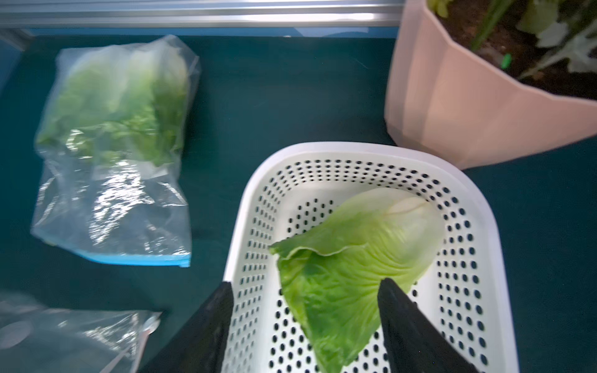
Question: How far into the scene is the spot at (174, 157), counting from the camera, in metres? Tell me briefly.
Answer: Seen from the camera, the spot at (174, 157) lies at a depth of 0.281 m.

Question: Compute the norm of the vector from the spot at (174, 157) to the spot at (197, 260). Give it in metres. Tell me briefly.
Answer: Taking depth into account, the spot at (174, 157) and the spot at (197, 260) are 0.134 m apart.

Question: Judge whether the spot at (162, 267) lies more than 0.5 m away from the camera.
Answer: no

